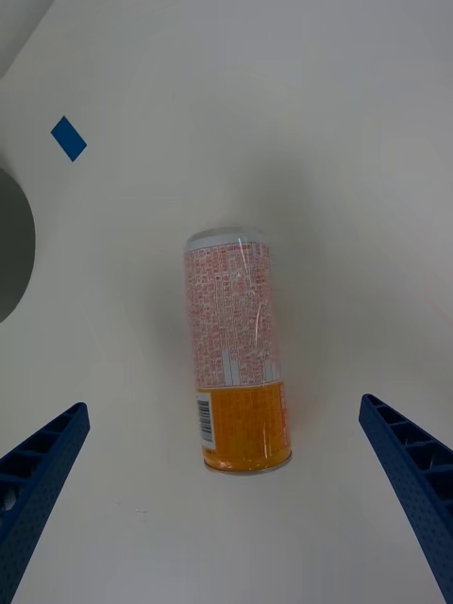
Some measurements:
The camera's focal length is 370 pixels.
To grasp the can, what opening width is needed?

About 4.6 cm

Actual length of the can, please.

About 12.9 cm

